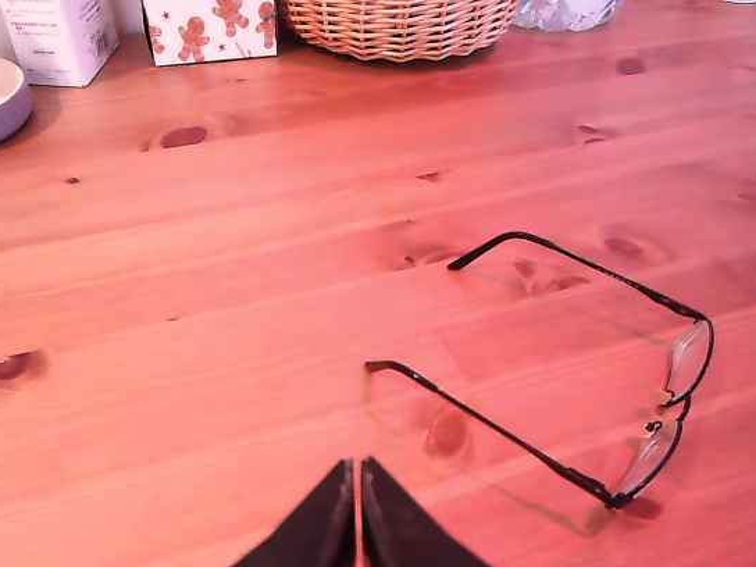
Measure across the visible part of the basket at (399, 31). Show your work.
Real size ≈ 18.6 cm
Edge pixels: (296, 31), (505, 31)
Size in pixels = 505 − 296 = 209 px
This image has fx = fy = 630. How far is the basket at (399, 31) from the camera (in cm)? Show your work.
Depth = focal length × real size / size in pixels = 630 × 18.6 / 209 = 56.1 cm
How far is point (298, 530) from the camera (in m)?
0.099
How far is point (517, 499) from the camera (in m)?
0.269
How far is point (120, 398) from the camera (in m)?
0.303
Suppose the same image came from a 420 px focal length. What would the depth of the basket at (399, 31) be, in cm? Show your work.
Depth = focal length × real size / size in pixels = 420 × 18.6 / 209 = 37.4 cm
